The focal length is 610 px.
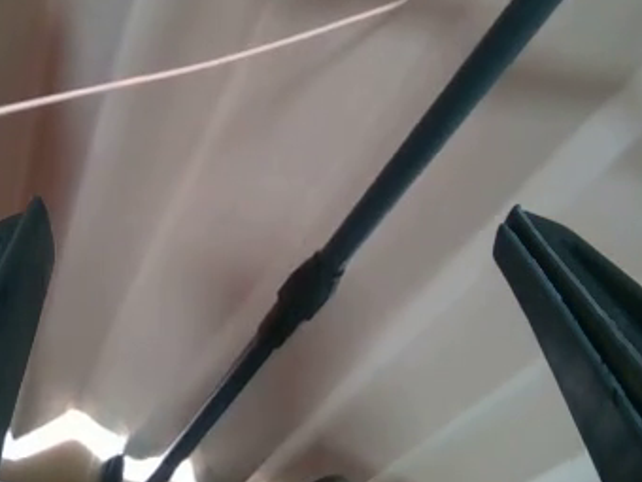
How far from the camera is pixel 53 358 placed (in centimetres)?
95.1

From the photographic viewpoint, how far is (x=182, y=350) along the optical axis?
0.932 m

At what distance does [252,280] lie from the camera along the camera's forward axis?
813mm

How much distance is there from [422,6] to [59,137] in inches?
15.36

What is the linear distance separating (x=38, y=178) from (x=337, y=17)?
38.6cm

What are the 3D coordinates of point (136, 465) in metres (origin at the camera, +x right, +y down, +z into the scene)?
(-0.331, 0.407, 1.061)

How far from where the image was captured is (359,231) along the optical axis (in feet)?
1.315

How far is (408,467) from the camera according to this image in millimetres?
959

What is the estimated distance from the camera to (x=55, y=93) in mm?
605

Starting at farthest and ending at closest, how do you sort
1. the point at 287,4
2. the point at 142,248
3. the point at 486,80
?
the point at 142,248 > the point at 287,4 > the point at 486,80

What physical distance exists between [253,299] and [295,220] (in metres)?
0.165

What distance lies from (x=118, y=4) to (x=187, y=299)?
0.426 meters

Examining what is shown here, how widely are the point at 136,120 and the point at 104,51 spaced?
0.082 metres

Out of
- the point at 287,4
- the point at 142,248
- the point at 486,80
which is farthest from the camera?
the point at 142,248

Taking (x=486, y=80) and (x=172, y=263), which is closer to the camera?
(x=486, y=80)

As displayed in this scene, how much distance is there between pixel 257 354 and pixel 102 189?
327 mm

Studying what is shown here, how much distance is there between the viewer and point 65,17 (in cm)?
54.2

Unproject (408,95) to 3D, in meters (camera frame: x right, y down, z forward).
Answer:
(0.083, -0.141, 0.615)

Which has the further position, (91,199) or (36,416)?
(36,416)

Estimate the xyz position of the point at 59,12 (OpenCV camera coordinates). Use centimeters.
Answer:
(-24.0, -21.1, 53.8)

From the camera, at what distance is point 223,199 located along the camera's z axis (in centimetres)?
71.1

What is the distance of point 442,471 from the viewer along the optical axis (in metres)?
0.949
